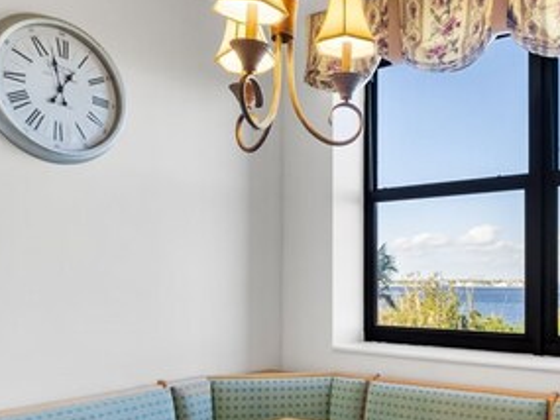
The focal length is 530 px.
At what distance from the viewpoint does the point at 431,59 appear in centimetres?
249

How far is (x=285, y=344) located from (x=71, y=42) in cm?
175

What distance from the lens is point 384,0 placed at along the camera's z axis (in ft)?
8.98

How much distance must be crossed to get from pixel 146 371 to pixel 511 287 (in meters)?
1.77

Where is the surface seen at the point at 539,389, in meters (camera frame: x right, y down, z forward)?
(1.09, 0.76, 2.01)

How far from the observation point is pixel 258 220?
3.03 meters

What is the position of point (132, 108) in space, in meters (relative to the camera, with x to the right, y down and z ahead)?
(-0.61, -0.42, 2.59)

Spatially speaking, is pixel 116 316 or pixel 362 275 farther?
pixel 362 275

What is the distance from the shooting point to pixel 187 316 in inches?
105

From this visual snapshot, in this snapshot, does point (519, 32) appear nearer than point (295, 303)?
Yes

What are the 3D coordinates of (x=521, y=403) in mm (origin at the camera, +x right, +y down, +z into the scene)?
(948, 761, 1874)

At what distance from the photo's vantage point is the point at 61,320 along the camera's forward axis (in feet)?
7.45

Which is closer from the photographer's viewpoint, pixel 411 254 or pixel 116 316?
pixel 116 316

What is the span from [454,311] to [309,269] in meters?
0.83

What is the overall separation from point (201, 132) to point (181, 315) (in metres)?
0.90

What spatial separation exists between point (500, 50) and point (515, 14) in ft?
1.57

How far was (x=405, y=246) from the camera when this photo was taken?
292 cm

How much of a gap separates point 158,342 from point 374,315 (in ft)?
3.87

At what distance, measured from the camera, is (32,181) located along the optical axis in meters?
2.27

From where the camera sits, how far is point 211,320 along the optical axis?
2752 millimetres

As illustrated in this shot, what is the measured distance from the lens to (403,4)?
8.70ft
